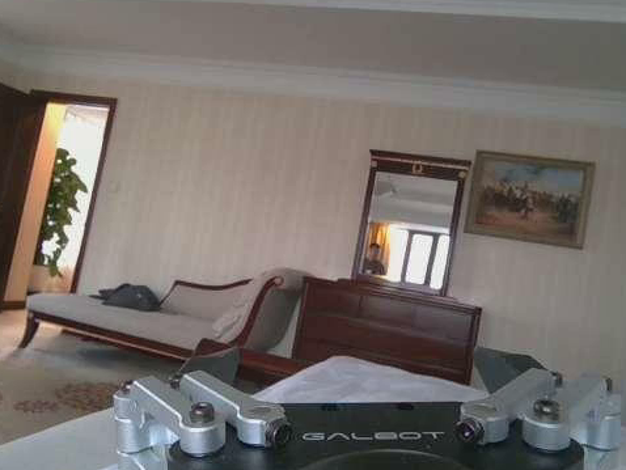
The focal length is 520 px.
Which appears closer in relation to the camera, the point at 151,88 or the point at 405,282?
the point at 405,282

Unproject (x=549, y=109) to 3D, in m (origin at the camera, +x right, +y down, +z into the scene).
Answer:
(1.609, -0.856, 3.454)

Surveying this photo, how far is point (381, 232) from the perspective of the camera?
3.63m

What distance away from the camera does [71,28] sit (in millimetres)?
3967

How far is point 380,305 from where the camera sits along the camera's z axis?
318.2cm

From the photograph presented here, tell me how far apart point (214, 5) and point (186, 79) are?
3.543ft

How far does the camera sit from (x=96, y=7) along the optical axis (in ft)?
11.57

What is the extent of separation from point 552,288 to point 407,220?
1.05m

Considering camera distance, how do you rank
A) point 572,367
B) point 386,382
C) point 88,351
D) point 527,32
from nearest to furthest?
point 386,382 → point 527,32 → point 572,367 → point 88,351

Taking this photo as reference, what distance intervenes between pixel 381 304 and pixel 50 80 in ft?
11.37

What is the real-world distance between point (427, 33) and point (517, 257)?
1555 millimetres

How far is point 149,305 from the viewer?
376.6 cm

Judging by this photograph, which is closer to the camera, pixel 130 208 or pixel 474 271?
pixel 474 271

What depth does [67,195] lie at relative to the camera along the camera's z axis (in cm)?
517.3

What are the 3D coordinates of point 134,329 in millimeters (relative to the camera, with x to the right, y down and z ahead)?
(-1140, 603, 3321)

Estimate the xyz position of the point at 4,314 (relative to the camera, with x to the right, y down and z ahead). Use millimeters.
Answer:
(-2611, 678, 4422)

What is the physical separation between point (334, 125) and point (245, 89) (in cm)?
78.3

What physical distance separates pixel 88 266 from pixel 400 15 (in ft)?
9.95

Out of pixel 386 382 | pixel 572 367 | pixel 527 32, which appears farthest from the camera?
pixel 572 367

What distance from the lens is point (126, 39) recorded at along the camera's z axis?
13.138ft

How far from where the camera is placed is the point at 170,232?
13.326 feet

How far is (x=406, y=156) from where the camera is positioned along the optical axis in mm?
3589

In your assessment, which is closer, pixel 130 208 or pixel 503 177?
pixel 503 177
